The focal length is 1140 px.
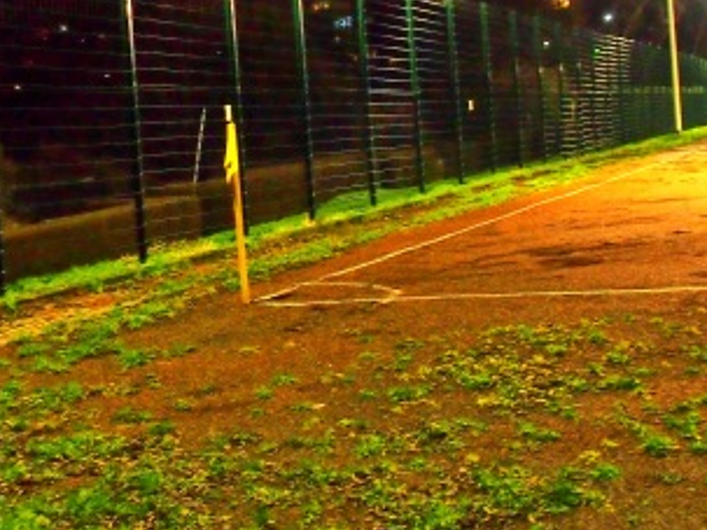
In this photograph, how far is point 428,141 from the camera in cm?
1924

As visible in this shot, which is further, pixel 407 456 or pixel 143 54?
pixel 143 54

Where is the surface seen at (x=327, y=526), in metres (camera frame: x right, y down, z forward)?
(-0.08, 0.86, 3.81)

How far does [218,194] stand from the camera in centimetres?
1370

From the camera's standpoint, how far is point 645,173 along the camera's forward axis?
64.1 feet

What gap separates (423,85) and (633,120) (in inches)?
692

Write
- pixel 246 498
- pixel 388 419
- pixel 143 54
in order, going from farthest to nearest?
1. pixel 143 54
2. pixel 388 419
3. pixel 246 498

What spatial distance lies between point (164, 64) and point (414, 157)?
705 centimetres

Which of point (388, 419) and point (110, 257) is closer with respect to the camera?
point (388, 419)

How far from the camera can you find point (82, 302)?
363 inches

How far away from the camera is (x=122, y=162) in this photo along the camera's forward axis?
1124 centimetres

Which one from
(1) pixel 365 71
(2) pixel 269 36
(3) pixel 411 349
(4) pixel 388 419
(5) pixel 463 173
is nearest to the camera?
(4) pixel 388 419

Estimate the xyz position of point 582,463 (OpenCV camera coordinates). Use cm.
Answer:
(84, 73, 419)

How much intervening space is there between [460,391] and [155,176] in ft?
23.4

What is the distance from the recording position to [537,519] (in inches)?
146

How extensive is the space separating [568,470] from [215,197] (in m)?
9.95

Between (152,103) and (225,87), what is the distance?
1462 millimetres

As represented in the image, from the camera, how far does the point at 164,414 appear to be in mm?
5400

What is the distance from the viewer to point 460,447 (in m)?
4.51

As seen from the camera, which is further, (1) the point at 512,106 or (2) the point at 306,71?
(1) the point at 512,106

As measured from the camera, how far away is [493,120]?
22.4 m

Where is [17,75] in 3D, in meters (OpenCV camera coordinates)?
(-2.91, -1.64, 9.89)

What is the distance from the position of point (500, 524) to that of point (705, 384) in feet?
5.97
